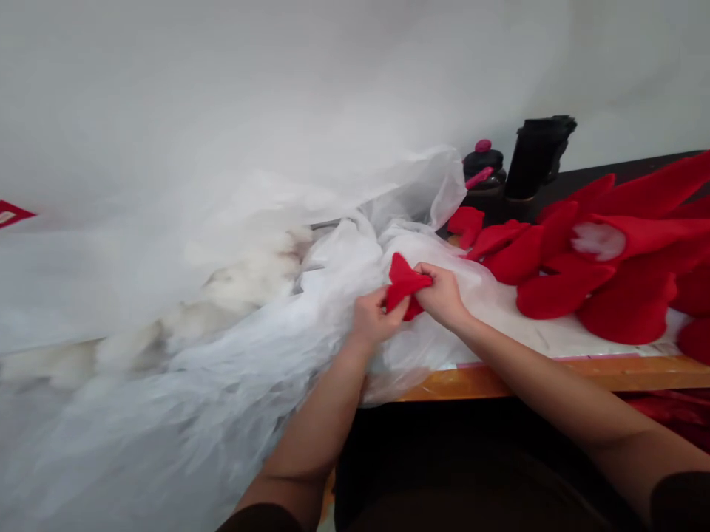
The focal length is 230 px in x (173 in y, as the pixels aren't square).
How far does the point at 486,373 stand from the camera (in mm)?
308

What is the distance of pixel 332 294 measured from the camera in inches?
14.44

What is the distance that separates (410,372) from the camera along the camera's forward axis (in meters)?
0.315

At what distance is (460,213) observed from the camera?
49.2 centimetres

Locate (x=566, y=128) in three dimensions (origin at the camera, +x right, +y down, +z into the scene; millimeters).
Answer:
(350, -304, 357)

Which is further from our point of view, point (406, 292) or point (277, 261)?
point (277, 261)

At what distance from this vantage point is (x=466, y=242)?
17.46 inches

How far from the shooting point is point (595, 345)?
0.289 meters

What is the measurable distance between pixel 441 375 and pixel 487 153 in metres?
0.548

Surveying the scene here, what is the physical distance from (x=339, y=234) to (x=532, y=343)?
37.6 cm

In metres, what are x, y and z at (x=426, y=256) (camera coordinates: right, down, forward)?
(0.116, -0.020, 0.370)

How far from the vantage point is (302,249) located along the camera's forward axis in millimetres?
531

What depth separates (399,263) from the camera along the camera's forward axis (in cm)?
34.0

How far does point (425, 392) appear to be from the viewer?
30.6 centimetres

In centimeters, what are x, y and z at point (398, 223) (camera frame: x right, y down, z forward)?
(8.7, -11.2, 45.3)

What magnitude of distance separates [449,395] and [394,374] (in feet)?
0.265

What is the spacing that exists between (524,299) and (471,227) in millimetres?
224

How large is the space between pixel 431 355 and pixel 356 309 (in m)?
0.143

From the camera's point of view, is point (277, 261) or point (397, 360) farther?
point (277, 261)

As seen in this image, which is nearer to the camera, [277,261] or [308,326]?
[308,326]

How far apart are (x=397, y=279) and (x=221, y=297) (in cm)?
29.6
